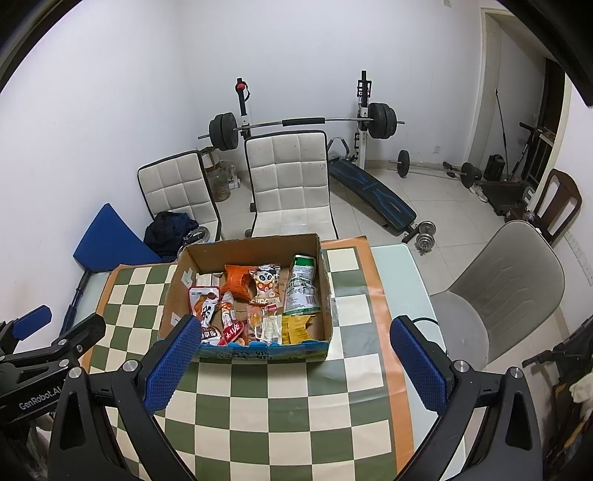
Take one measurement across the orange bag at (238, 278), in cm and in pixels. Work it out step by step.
Actual span ≈ 7.9 cm
Edges: (235, 297), (241, 265)
Span in pixels = √((241 - 235)² + (297 - 265)²) = 33 px
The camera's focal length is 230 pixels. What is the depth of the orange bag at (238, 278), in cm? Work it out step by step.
Depth = focal length · actual span / span in pixels = 230 · 7.9 / 33 = 55.1 cm
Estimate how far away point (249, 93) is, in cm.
150.2
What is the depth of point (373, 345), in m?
0.44
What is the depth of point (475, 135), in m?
1.78
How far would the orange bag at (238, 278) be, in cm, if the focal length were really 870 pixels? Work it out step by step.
Depth = focal length · actual span / span in pixels = 870 · 7.9 / 33 = 208.3 cm
